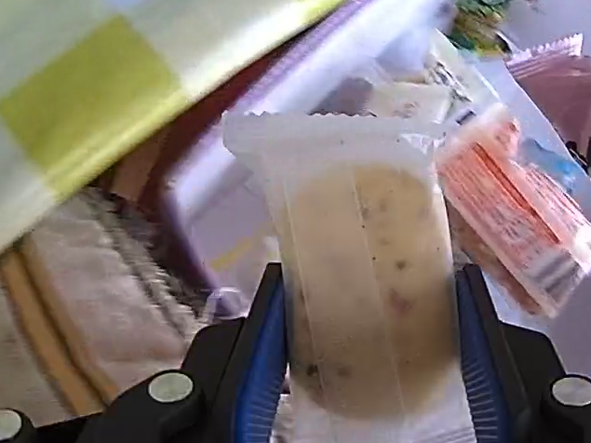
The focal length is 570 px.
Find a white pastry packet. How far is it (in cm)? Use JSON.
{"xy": [352, 191], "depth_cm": 12.0}
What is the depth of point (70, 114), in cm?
16.4
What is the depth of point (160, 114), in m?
0.181
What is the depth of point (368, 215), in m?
0.119
